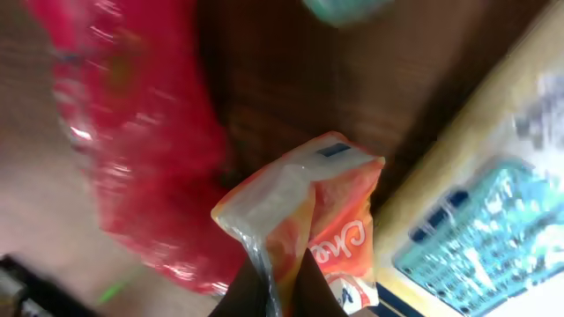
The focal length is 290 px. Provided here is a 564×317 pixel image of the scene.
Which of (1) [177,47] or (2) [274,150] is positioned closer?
(1) [177,47]

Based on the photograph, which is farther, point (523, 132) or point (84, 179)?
point (84, 179)

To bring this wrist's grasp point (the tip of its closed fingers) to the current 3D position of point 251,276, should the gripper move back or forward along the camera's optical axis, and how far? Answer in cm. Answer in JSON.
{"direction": "back", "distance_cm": 2.3}

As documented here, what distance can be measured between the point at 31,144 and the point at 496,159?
341 millimetres

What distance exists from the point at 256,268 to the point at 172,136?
2.78 inches

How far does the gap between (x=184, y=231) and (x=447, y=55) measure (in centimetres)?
11.8

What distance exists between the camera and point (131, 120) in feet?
0.386

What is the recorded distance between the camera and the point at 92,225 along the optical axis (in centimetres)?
26.8

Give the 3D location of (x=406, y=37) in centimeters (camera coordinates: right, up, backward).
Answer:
(4.3, 4.0, -9.5)

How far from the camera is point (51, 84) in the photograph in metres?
0.204

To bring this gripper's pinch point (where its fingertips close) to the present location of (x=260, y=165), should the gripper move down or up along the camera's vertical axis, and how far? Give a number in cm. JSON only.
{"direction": "up", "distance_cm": 3.1}

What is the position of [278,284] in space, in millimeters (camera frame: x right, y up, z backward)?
(0, -33, -75)

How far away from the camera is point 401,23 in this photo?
94 millimetres

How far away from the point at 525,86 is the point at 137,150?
0.137m

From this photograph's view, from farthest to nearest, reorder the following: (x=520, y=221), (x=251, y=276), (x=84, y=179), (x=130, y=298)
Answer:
(x=130, y=298)
(x=84, y=179)
(x=520, y=221)
(x=251, y=276)

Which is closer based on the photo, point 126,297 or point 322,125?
point 322,125

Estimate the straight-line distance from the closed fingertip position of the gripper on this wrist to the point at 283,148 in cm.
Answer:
5.6

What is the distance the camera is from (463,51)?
8.9 cm

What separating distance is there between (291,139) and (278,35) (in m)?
0.044

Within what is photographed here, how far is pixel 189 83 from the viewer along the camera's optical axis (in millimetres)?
120

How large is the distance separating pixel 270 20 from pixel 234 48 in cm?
2.1

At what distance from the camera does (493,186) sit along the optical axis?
96 millimetres

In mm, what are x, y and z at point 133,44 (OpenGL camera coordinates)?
(-58, 45, -113)

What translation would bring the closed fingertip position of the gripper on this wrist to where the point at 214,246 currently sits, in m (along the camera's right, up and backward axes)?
(-0.027, -0.003, -0.027)

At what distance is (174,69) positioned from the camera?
0.383 ft

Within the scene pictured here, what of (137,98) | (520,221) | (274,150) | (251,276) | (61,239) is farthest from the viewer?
(61,239)

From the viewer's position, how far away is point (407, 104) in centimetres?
10.3
